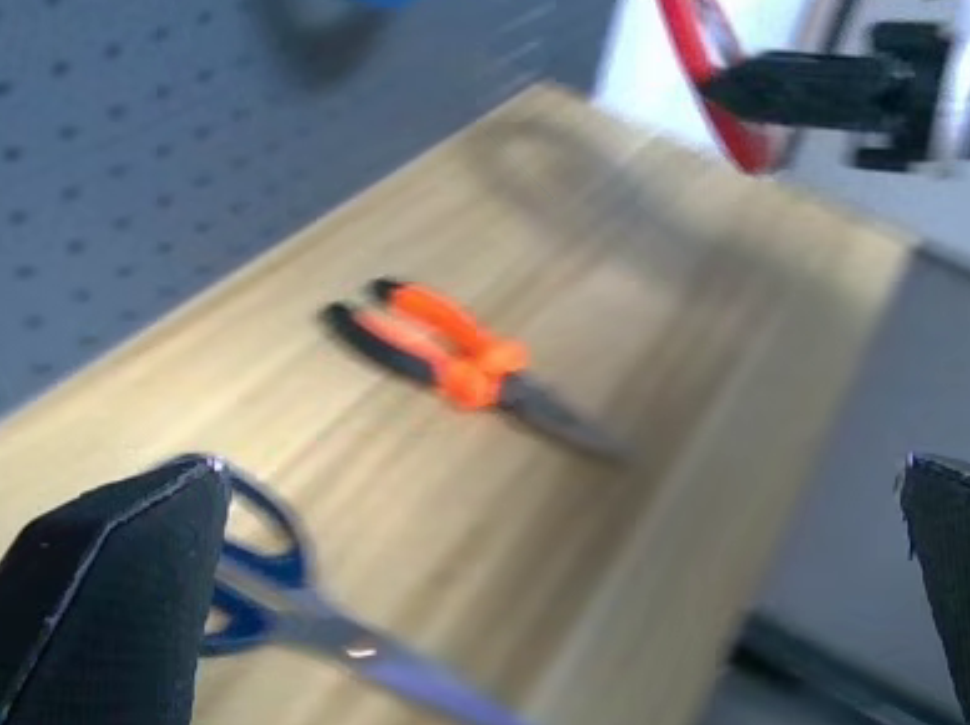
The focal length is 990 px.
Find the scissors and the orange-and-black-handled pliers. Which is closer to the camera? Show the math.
Scissors: pixel (268, 601), depth ≈ 34.4 cm
Orange-and-black-handled pliers: pixel (417, 332), depth ≈ 46.6 cm
Compare the depths: 34.4 < 46.6
Answer: scissors
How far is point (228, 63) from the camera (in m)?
0.402
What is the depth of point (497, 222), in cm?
55.8
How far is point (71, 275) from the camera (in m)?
0.383
